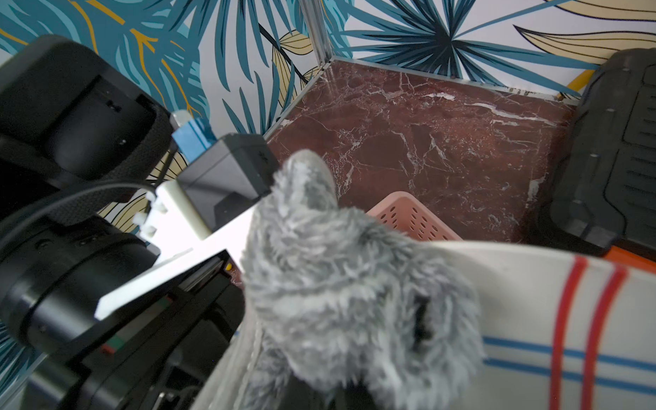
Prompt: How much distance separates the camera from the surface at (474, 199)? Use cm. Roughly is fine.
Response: 35

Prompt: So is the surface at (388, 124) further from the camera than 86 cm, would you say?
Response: no

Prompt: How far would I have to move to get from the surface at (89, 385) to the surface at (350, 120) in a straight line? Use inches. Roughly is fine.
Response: 19

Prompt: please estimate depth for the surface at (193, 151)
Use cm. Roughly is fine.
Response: 10

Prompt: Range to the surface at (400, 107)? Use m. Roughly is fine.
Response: 0.46

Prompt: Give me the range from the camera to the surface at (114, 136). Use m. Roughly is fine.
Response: 0.12

